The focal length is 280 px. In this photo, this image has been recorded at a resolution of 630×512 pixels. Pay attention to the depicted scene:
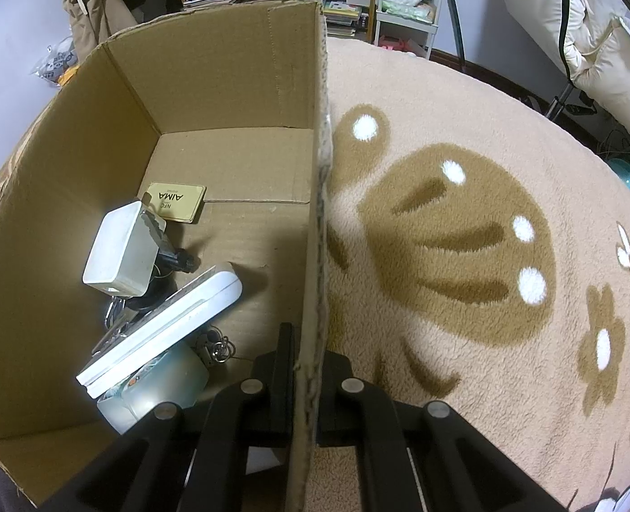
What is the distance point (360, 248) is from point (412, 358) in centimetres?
7.4

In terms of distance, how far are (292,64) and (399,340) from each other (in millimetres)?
180

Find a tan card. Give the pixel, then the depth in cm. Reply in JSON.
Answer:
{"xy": [177, 200], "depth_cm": 17.6}

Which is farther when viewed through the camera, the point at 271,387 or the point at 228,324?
the point at 228,324

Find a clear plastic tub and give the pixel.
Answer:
[165, 389]

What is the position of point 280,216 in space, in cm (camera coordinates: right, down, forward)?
(-2.2, -2.5, 17.8)

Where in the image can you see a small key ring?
[217,349]

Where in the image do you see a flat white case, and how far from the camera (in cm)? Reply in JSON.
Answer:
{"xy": [165, 331], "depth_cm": 10.8}

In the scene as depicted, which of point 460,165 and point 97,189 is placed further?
point 460,165

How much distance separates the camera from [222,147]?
196 millimetres

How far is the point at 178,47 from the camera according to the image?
0.12 metres

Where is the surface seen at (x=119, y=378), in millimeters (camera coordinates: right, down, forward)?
(-92, 58, 98)

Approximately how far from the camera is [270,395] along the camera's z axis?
75mm

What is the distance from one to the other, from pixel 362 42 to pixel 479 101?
0.17m

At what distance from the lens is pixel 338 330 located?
0.510 ft

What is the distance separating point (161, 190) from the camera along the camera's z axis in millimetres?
181

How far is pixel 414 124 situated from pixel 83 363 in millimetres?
311

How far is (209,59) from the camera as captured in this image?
0.14 metres

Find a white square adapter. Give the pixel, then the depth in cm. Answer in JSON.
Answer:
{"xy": [120, 250], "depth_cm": 12.1}

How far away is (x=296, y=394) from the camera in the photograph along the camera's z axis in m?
0.07

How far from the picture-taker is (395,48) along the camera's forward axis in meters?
0.78

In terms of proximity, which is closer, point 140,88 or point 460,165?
point 140,88
